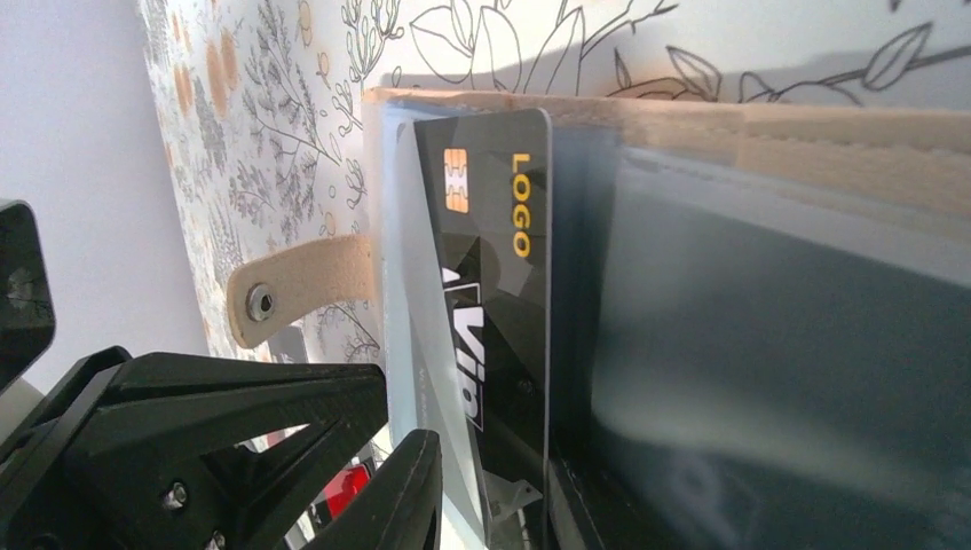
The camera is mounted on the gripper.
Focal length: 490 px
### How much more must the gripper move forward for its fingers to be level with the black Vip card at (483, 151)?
1 centimeter

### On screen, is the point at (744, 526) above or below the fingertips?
below

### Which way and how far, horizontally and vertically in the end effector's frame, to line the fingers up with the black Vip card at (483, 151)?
0.1 inches left and 2.2 inches up

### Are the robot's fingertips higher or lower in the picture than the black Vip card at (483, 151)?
lower

